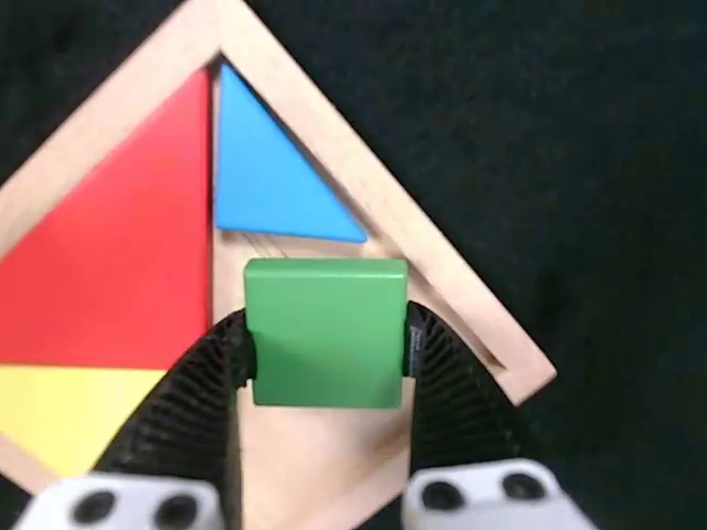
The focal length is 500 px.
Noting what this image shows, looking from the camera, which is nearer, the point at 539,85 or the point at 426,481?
the point at 426,481

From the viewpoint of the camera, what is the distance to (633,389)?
5.94 inches

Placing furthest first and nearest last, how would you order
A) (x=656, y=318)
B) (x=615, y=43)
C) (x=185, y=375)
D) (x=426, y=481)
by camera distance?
(x=656, y=318) > (x=615, y=43) > (x=185, y=375) > (x=426, y=481)

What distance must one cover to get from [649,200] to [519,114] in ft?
0.14

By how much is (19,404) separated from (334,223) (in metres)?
0.10

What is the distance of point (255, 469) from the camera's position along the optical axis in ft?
0.50

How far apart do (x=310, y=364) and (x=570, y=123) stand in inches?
3.57

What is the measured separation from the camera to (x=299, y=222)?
130mm

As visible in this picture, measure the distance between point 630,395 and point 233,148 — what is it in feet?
0.44

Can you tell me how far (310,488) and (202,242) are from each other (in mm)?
84

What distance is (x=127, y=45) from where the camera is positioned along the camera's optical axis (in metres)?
0.12

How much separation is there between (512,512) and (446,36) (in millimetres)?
103

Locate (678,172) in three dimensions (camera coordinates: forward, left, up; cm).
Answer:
(13.3, -8.8, 2.3)

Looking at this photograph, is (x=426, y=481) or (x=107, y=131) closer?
(x=426, y=481)

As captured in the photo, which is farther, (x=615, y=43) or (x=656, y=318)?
(x=656, y=318)

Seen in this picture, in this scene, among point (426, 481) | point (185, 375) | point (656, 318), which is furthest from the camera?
point (656, 318)

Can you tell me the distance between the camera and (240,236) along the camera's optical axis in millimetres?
139

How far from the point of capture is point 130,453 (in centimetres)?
8.5

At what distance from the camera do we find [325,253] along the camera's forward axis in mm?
142

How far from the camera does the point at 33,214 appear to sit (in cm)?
12.4

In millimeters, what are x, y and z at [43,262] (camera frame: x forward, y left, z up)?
(126, 76, -1)

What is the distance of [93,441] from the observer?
142 mm

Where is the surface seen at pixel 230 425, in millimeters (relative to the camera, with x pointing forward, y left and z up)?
(93, 22, -31)
